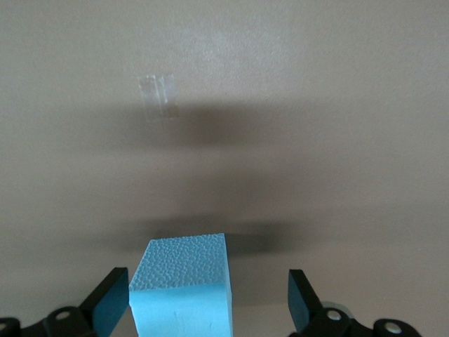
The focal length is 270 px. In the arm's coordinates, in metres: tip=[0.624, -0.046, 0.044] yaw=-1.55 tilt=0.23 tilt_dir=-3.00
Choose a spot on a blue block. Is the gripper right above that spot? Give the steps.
Blue block: pixel (179, 287)
Where the gripper would land: (209, 274)
Error right in the picture ≈ -0.016 m
Error up in the picture ≈ 0.001 m
Picture right, in the arm's axes = (cos(yaw), sin(yaw)) = (cos(-1.55), sin(-1.55)) = (0.021, -1.000)
Picture up, in the arm's axes = (-sin(yaw), cos(yaw)) = (1.000, 0.021)
Move = error right × picture right + error up × picture up = -0.016 × (0.021, -1.000) + 0.001 × (1.000, 0.021) = (0.001, 0.016) m
New position = tip + move = (0.624, -0.046) + (0.001, 0.016) = (0.625, -0.030) m
Length of the move = √(0.001² + 0.016²) = 0.016 m
Lined up (within 0.02 m)? 0.016 < 0.02, so yes
